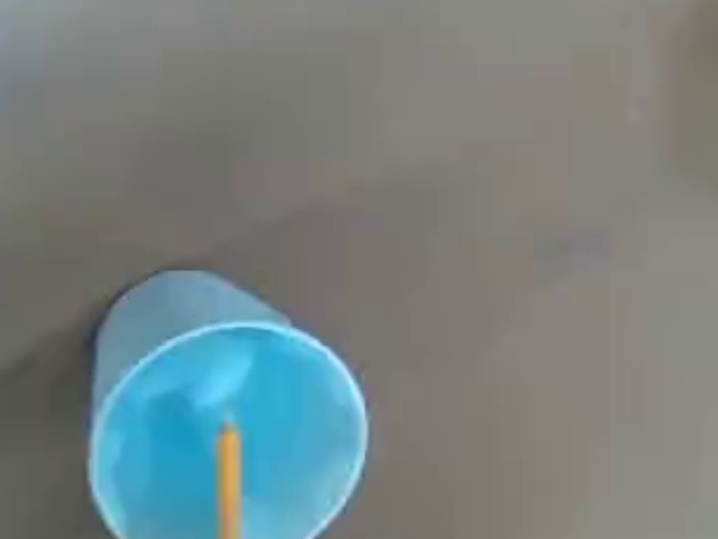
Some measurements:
[request] Camera distance of the blue IKEA cup near (x=300, y=436)? Report lengths in centimeters. Return JSON.
[reply] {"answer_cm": 27.6}
[request] Which is the far one, pixel (x=288, y=450) or pixel (x=674, y=161)? Return JSON.
[reply] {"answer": "pixel (x=674, y=161)"}
[request] How far back from the lens is pixel (x=563, y=175)? Report lengths in centimeters. Return JSON.
[reply] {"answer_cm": 34.8}
[request] So how far away from us is pixel (x=267, y=401) in this picture? Report lengths in centimeters. Return JSON.
[reply] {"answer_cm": 29.8}
[request] Is it pixel (x=643, y=450) or pixel (x=60, y=290) that's farther from the camera? Return JSON.
[reply] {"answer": "pixel (x=643, y=450)"}
